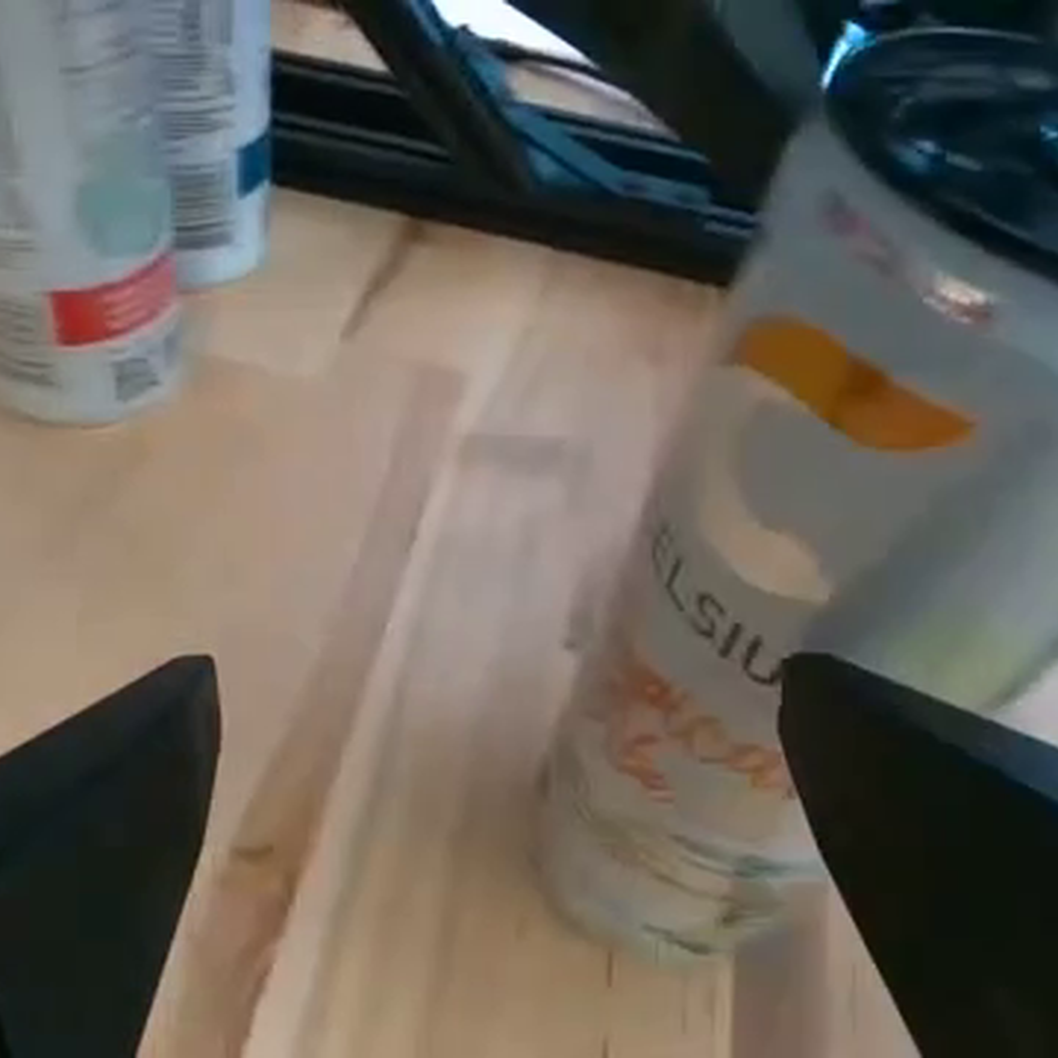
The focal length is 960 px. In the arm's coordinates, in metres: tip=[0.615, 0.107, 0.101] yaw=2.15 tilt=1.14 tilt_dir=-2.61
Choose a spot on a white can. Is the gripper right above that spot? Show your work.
White can: pixel (207, 60)
Going straight down, the gripper lands at: (419, 991)
Offset right in the picture ≈ -0.067 m
Offset up in the picture ≈ 0.203 m
Picture right, in the arm's axes = (cos(yaw), sin(yaw)) = (cos(2.15), sin(2.15)) = (-0.547, 0.837)
Picture up, in the arm's axes = (-sin(yaw), cos(yaw)) = (-0.837, -0.547)
Move = offset right × picture right + offset up × picture up = -0.067 × (-0.547, 0.837) + 0.203 × (-0.837, -0.547) = (-0.133, -0.167) m
New position = tip + move = (0.615, 0.107) + (-0.133, -0.167) = (0.482, -0.060) m
Distance to move = √((-0.133)² + (-0.167)²) = 0.213 m
Lined up (within 0.02 m)? 0.213 ≥ 0.02, so no
